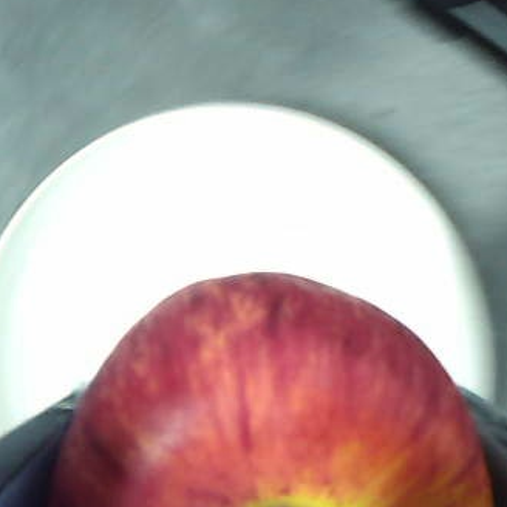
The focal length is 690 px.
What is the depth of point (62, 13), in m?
0.319
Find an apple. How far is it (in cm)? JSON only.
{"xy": [266, 416], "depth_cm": 8.7}
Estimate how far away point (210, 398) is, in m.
0.088
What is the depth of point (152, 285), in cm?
29.2
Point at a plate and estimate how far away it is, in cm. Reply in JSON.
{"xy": [190, 195], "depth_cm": 29.1}
